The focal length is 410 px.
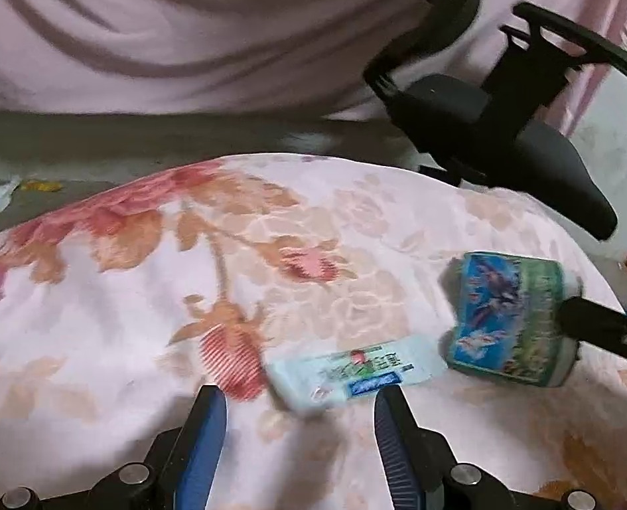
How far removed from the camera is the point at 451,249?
0.718ft

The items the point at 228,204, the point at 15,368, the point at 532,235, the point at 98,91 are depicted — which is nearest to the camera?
the point at 15,368

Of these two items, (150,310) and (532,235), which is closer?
(150,310)

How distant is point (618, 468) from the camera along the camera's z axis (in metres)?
0.133

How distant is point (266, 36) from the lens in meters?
0.783

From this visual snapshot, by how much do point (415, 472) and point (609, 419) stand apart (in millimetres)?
168

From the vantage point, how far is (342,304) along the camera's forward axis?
168mm

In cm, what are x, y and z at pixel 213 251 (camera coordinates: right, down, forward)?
(-4.1, -0.2, 16.6)

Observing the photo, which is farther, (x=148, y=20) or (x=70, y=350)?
(x=148, y=20)

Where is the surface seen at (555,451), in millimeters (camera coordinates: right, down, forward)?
(105, 80, 137)

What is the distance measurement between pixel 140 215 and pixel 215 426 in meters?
0.111

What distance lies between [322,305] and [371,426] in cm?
5.4

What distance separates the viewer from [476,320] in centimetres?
17.6

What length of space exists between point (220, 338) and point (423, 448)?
8.2cm

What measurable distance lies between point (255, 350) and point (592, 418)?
0.170 meters

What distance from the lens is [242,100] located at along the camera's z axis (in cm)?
86.9

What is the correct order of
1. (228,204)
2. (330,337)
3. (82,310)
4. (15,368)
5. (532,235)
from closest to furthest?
(15,368)
(82,310)
(330,337)
(228,204)
(532,235)

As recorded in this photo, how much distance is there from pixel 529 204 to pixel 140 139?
91.8cm

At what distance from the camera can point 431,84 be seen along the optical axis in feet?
2.410

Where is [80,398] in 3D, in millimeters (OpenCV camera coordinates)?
(-69, 41, 101)

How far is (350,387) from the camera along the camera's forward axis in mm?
138

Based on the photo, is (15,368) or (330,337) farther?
(330,337)

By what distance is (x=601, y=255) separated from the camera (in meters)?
1.715
